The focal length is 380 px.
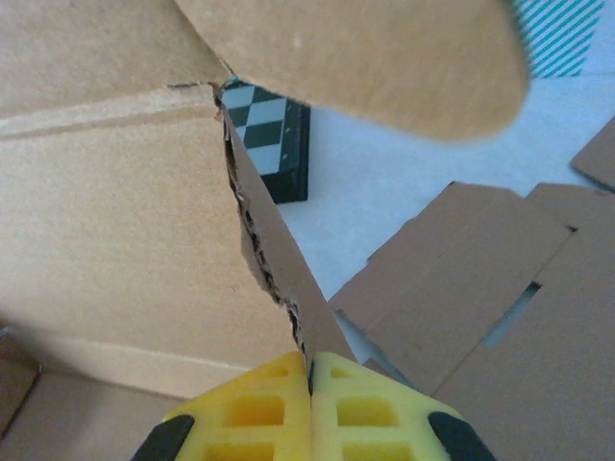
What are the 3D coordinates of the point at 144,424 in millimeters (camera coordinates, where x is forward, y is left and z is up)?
(242, 103, -125)

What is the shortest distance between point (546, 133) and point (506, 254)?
0.148 meters

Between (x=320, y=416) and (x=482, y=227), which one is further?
(x=482, y=227)

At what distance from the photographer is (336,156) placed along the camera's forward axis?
1.292 ft

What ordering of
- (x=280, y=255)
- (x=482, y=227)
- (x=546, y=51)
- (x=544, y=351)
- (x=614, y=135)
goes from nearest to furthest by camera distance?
(x=280, y=255), (x=544, y=351), (x=482, y=227), (x=614, y=135), (x=546, y=51)

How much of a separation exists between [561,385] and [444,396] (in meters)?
0.067

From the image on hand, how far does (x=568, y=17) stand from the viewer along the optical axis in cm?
35.3

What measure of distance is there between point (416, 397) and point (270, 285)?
0.036 m

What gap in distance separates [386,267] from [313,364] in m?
0.223

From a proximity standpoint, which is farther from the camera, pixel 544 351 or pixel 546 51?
pixel 546 51

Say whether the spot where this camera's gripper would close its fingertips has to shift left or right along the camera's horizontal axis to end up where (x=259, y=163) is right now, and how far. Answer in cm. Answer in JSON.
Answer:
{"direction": "left", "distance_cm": 4.1}

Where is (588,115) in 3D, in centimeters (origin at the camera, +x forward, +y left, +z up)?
(34.8, -26.6, 10.8)

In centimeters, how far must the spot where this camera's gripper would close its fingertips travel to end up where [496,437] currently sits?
18.0

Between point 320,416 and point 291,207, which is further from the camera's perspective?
point 291,207

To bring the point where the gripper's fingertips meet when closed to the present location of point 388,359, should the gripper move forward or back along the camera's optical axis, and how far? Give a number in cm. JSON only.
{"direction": "forward", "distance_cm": 15.8}

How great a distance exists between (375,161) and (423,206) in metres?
0.075

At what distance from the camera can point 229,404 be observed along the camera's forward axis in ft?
0.225

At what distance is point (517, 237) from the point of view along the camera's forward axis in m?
0.286

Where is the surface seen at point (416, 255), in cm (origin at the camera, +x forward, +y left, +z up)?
(29.7, -8.9, -1.9)

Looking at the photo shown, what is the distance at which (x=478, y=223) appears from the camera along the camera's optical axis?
30.2 cm

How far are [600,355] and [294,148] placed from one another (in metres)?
0.272

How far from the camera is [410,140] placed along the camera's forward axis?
0.384 metres

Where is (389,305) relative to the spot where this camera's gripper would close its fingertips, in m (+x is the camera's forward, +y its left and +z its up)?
(0.181, -0.061, -0.019)

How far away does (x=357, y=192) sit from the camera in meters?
0.354

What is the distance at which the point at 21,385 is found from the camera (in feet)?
0.893

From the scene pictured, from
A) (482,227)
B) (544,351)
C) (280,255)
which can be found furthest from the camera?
(482,227)

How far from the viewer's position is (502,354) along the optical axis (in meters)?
0.237
